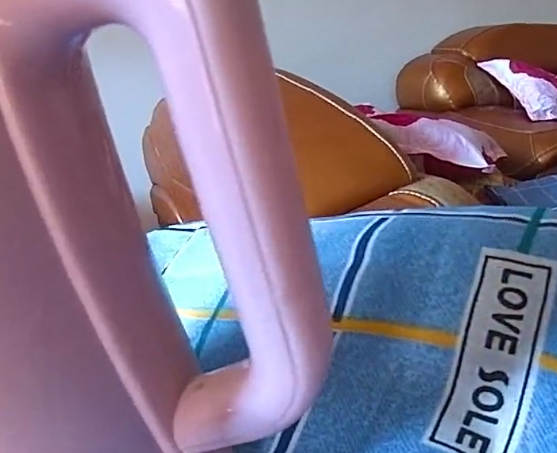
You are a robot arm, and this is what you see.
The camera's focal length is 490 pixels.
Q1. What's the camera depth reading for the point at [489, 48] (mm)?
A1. 2138 millimetres.

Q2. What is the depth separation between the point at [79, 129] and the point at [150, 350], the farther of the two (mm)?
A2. 21 millimetres.

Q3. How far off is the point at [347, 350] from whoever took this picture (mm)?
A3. 212 millimetres.

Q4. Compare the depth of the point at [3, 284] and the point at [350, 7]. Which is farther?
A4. The point at [350, 7].

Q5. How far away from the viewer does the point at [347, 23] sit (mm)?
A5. 2143 millimetres.

